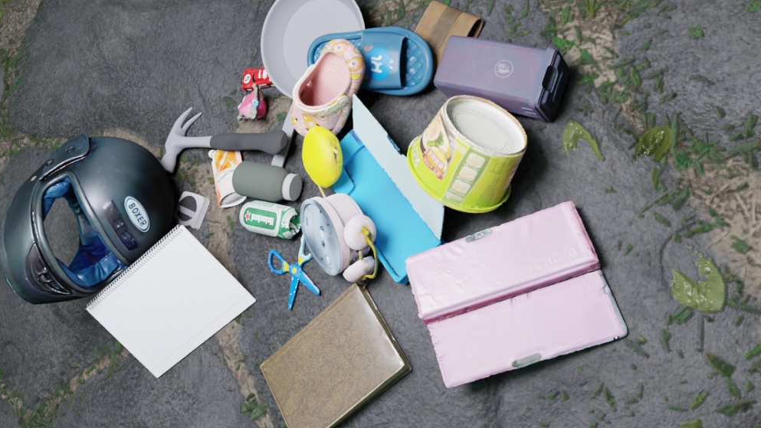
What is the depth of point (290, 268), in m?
1.109
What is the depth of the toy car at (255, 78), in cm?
126.7
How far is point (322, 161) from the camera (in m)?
1.046
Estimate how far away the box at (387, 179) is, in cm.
103.0
